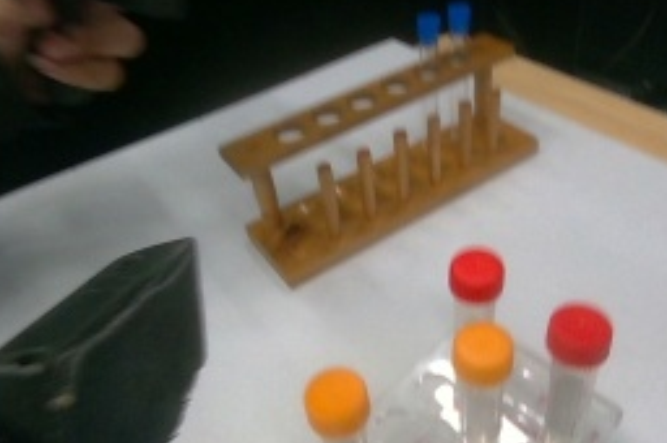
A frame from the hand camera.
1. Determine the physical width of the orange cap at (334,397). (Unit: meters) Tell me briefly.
Close to 0.020 metres.
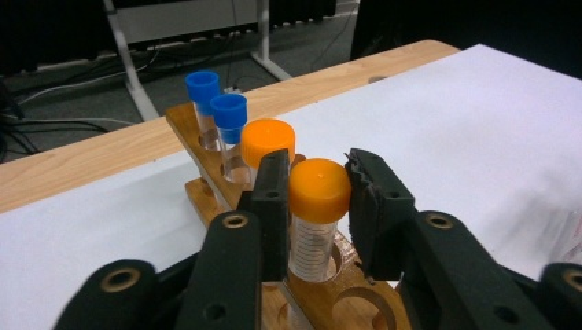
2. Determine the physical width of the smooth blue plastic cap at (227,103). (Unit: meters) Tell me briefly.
Close to 0.014 metres.
